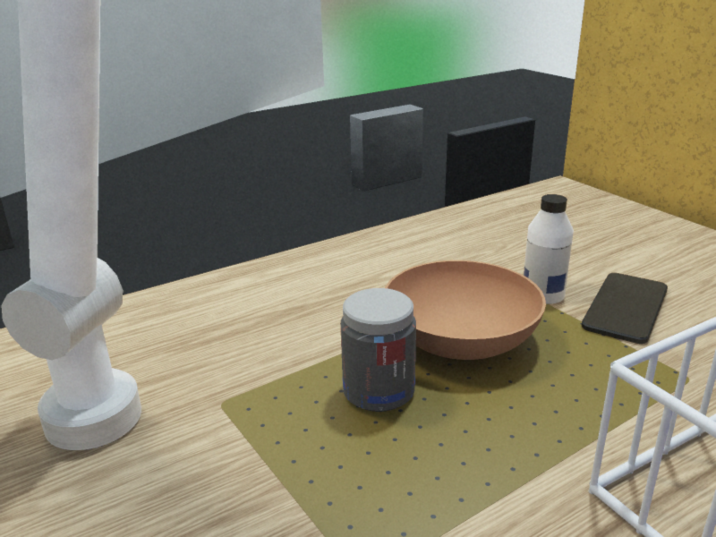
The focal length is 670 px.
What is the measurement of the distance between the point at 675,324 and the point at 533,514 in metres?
0.36

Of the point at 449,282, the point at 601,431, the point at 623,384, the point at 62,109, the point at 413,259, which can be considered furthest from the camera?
the point at 413,259

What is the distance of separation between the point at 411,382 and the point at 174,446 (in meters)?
0.23

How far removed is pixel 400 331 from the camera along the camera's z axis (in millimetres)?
621

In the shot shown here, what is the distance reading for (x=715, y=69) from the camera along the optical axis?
0.98 meters

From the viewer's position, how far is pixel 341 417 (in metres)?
0.65

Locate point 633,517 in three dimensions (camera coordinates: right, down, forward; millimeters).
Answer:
(214, 194, 521)

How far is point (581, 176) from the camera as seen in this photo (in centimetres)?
124.5

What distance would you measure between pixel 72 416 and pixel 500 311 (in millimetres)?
475

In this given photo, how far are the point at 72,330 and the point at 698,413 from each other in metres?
0.48

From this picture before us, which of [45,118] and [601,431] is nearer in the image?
[45,118]

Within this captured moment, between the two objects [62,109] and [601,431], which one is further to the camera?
[601,431]

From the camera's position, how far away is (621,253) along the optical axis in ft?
3.14

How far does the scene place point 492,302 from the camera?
807mm

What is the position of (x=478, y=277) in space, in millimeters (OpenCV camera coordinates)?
(148, 10, 822)

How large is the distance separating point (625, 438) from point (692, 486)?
7.0cm

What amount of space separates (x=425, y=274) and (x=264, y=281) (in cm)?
22.6

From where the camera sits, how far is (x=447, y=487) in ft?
1.86

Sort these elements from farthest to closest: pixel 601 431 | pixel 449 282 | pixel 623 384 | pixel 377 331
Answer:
1. pixel 449 282
2. pixel 623 384
3. pixel 377 331
4. pixel 601 431

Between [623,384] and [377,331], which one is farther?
[623,384]

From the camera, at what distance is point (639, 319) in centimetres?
78.3

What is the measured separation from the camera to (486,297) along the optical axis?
813 mm

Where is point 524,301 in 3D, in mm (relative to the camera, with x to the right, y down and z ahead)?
(194, 38, 777)
